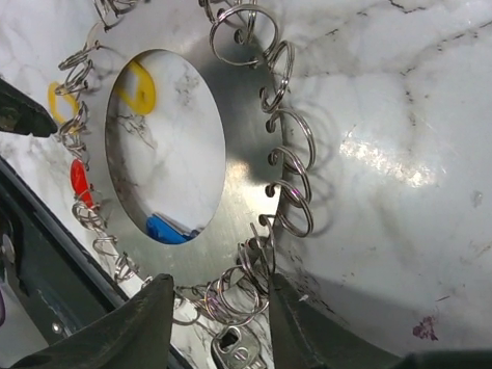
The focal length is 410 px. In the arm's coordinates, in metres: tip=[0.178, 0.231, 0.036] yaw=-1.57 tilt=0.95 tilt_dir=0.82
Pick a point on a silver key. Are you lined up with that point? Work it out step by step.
Silver key: pixel (237, 346)
Spot straight below the gripper: (257, 267)
Error right in the picture ≈ -0.017 m
Error up in the picture ≈ -0.045 m
Picture right, in the arm's axes = (cos(yaw), sin(yaw)) = (cos(-1.57), sin(-1.57)) = (0.001, -1.000)
Picture up, in the arm's axes = (-sin(yaw), cos(yaw)) = (1.000, 0.001)
Move = error right * picture right + error up * picture up = -0.017 * (0.001, -1.000) + (-0.045) * (1.000, 0.001) = (-0.045, 0.017) m
New position = tip + move = (0.178, 0.231) + (-0.045, 0.017) = (0.133, 0.248) m
Distance to move = sqrt((-0.045)^2 + 0.017^2) = 0.048 m
Lined up (within 0.02 m)? 0.048 >= 0.02, so no
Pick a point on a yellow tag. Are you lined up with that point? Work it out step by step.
Yellow tag: pixel (142, 104)
Spot straight below the gripper: (257, 267)
Error right in the picture ≈ -0.077 m
Error up in the picture ≈ 0.064 m
Picture right, in the arm's axes = (cos(yaw), sin(yaw)) = (cos(-1.57), sin(-1.57)) = (0.001, -1.000)
Picture up, in the arm's axes = (-sin(yaw), cos(yaw)) = (1.000, 0.001)
Move = error right * picture right + error up * picture up = -0.077 * (0.001, -1.000) + 0.064 * (1.000, 0.001) = (0.064, 0.077) m
New position = tip + move = (0.178, 0.231) + (0.064, 0.077) = (0.242, 0.308) m
Distance to move = sqrt(0.064^2 + 0.077^2) = 0.100 m
Lined up (within 0.02 m)? 0.100 >= 0.02, so no
